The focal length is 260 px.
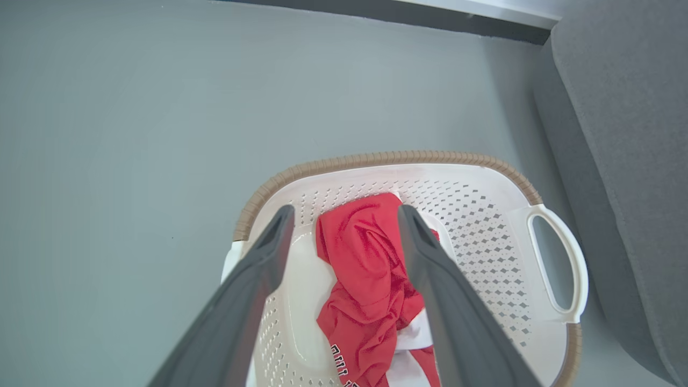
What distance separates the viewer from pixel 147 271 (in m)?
0.283

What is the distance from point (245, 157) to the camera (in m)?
0.341

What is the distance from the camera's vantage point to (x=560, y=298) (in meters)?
0.402

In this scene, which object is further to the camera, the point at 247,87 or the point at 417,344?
the point at 247,87

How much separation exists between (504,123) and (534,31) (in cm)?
22.0

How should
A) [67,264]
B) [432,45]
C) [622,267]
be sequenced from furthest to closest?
[432,45] → [622,267] → [67,264]

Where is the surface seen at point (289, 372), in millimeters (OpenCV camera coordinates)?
(-57, 167, 254)

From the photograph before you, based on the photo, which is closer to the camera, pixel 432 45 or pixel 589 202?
pixel 589 202

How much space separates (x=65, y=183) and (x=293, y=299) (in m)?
0.296

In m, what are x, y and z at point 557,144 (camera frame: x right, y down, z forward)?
(0.344, -0.100, 0.414)

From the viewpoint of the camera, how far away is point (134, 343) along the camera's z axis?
0.862 feet

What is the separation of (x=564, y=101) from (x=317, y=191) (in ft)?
1.364

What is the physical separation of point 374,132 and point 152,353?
392 mm

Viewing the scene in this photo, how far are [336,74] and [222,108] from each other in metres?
0.179

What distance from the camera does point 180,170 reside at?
0.317m

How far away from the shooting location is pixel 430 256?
0.085 m

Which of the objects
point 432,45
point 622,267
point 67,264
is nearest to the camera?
point 67,264

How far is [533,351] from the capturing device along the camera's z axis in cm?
24.6

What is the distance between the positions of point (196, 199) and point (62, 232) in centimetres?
14.5

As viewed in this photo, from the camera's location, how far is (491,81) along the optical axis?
0.486m

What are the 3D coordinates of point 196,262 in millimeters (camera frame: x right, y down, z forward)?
(-175, 67, 297)

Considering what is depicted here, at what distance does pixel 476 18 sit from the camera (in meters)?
0.471

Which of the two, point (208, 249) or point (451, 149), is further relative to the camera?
point (451, 149)
